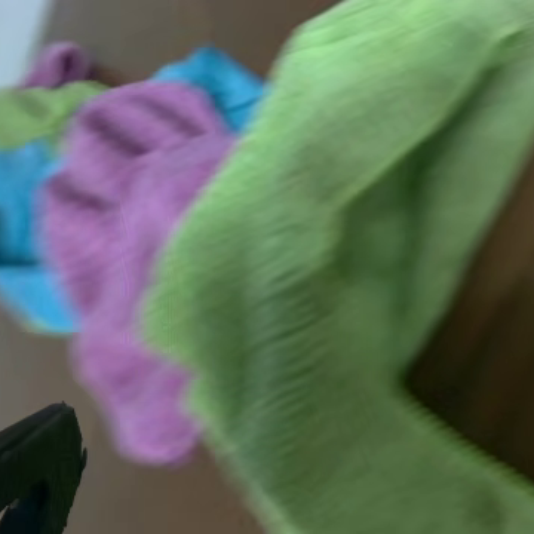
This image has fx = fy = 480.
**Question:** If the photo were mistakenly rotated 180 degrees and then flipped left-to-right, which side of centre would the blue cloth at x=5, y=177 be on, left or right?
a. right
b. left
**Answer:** b

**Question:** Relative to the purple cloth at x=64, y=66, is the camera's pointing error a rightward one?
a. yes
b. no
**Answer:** a

